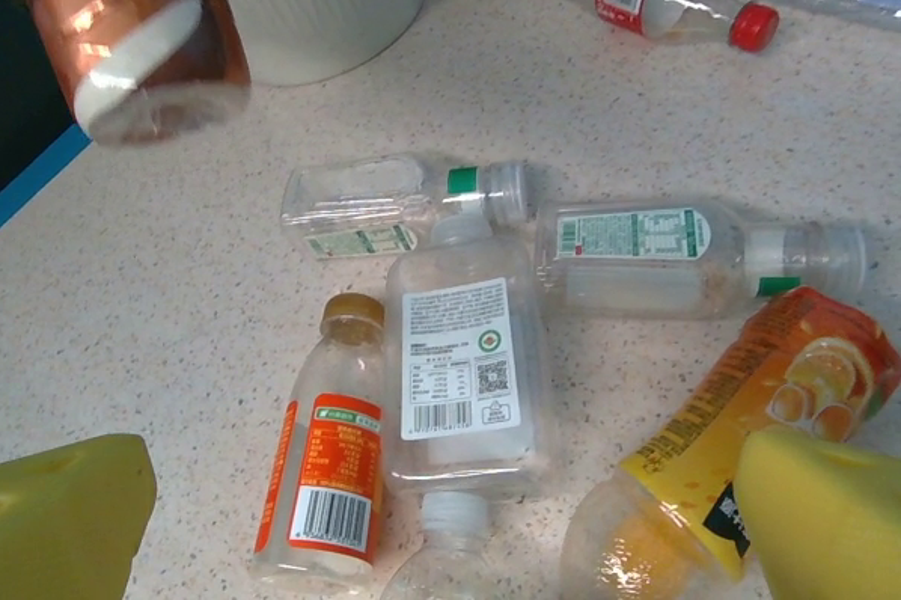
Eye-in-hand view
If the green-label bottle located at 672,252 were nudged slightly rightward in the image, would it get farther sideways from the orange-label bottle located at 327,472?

yes

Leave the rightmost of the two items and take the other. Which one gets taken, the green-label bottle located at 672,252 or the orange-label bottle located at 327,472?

the orange-label bottle

